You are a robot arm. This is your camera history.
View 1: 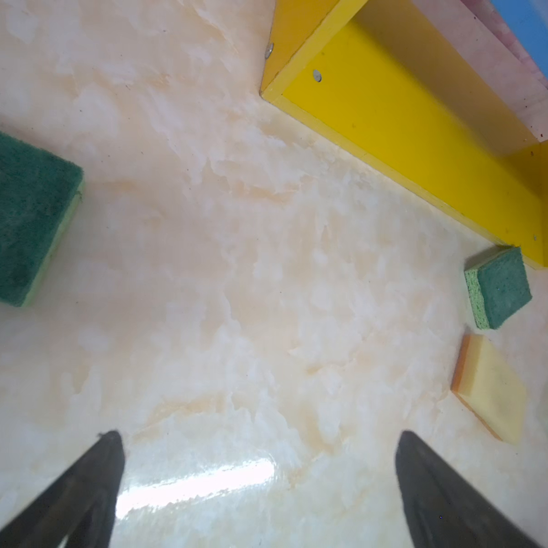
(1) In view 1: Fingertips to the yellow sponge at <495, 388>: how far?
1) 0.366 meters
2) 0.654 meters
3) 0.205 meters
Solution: 1
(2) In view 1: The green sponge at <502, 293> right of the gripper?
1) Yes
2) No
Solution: 1
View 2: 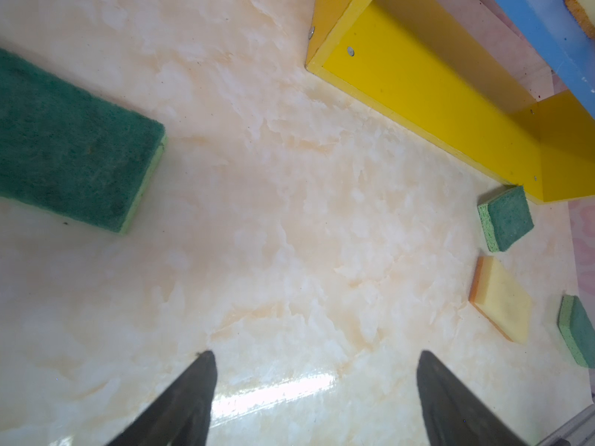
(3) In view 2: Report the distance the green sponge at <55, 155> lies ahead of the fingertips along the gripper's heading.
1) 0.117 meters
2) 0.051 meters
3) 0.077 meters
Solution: 3
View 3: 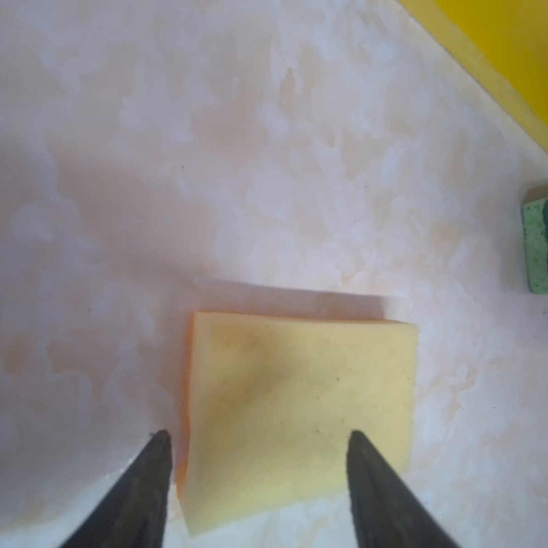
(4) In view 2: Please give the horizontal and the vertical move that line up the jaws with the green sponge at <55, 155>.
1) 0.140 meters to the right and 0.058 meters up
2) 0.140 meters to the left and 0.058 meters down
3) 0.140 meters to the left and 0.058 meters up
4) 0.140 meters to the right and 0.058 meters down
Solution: 3
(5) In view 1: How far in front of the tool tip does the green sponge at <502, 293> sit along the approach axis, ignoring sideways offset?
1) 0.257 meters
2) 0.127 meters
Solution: 1
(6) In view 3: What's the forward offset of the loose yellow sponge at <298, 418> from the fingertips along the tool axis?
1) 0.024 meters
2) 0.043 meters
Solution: 1
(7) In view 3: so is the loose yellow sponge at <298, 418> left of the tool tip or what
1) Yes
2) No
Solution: 2
